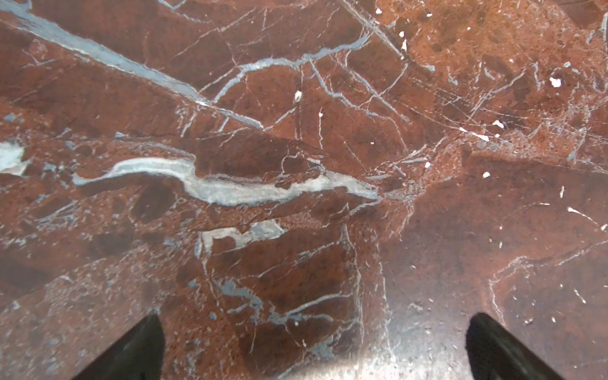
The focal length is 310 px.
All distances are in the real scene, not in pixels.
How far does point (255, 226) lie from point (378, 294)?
0.061 metres

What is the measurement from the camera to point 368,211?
0.460 ft

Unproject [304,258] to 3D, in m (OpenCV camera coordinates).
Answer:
(0.000, 0.027, 0.136)

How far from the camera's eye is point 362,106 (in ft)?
0.465

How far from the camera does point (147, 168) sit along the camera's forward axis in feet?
0.428

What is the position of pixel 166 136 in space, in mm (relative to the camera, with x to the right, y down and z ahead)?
(-58, -21, 132)

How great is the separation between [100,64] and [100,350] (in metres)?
0.107

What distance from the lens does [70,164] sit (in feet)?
0.418

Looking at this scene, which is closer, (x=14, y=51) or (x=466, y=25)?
(x=14, y=51)

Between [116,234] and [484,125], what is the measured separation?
0.172m

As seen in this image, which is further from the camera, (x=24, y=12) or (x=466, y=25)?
(x=466, y=25)

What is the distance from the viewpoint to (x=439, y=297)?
5.61 inches

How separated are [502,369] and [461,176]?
0.086 meters

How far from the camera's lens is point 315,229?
0.137 metres

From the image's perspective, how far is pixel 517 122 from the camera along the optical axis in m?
0.150

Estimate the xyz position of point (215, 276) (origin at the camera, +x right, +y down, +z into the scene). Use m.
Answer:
(-0.036, 0.033, 0.132)

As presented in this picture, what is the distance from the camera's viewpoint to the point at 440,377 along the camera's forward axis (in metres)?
0.141

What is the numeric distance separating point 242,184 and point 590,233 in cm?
17.4

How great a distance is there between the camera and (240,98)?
0.135 metres

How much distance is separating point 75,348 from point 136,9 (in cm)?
13.0
